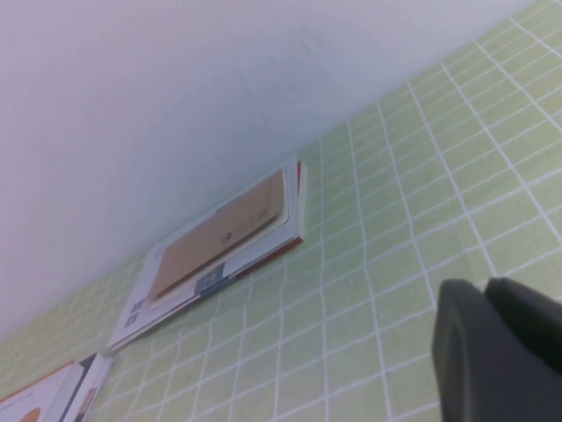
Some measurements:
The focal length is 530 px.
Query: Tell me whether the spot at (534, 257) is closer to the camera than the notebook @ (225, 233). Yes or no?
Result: yes
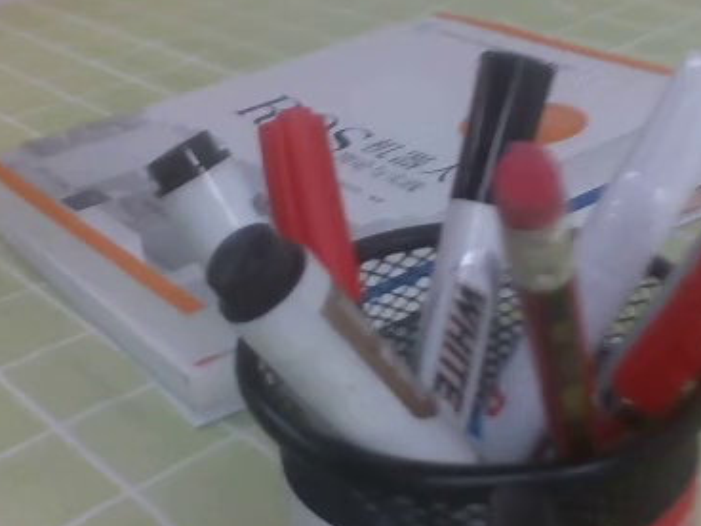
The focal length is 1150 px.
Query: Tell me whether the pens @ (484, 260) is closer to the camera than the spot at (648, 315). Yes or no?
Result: no
